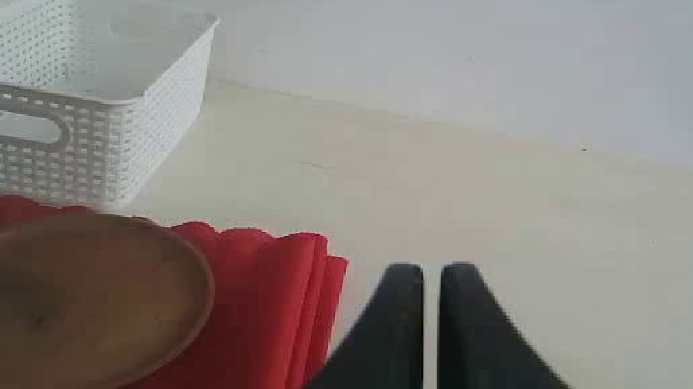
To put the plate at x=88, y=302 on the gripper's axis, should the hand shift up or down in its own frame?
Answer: down
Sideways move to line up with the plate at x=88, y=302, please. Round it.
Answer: left by 18 cm
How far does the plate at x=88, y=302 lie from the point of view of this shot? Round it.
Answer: 37 cm
